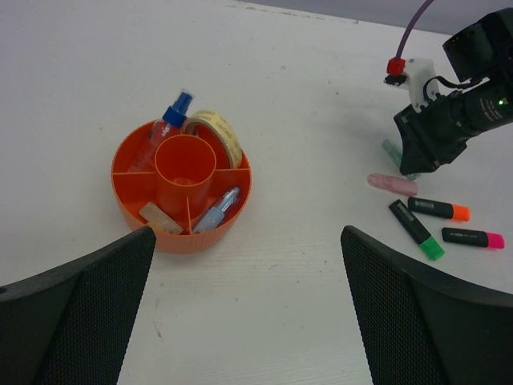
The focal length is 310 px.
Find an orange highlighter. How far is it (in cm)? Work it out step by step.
Location: (438, 208)
Edge pixels: (407, 204), (470, 215)
Size in the image = sqrt((470 - 407)**2 + (215 - 204)**2) = 64 px
Physical size ~ 10.9 cm
Distance from the camera = focal length * physical size / size in the image = 310 * 10.9 / 64 = 52.8 cm
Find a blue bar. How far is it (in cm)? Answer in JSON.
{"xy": [218, 208], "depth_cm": 37.3}
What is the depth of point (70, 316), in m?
0.085
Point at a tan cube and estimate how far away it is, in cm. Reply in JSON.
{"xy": [159, 216], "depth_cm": 36.5}
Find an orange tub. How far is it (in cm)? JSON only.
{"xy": [180, 237], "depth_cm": 31.5}
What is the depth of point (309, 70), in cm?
57.4
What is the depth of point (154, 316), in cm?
36.3
